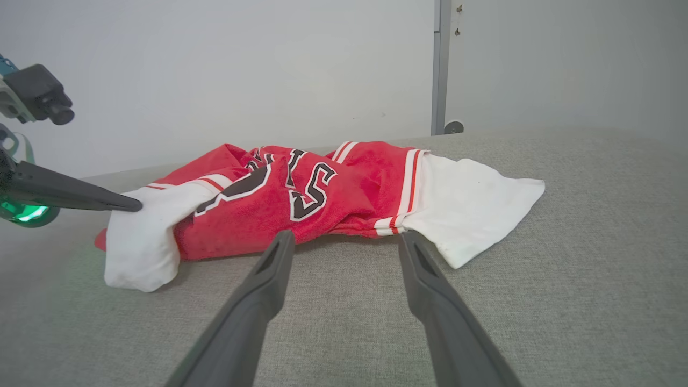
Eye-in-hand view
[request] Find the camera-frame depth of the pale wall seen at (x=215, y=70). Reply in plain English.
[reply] Approximately 0.537 m.
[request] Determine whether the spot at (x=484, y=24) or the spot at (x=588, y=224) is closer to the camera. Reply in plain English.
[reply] That would be the spot at (x=588, y=224).
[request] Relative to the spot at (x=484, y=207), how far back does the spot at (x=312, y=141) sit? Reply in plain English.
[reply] The spot at (x=312, y=141) is 0.402 m farther back.
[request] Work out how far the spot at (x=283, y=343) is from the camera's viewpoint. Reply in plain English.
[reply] It's about 0.170 m away.
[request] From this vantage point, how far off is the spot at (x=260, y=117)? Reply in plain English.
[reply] I'd say 0.598 m.
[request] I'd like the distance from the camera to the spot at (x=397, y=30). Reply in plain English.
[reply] It's about 0.464 m away.
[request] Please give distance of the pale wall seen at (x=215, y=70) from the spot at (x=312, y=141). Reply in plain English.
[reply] The distance is about 0.245 m.
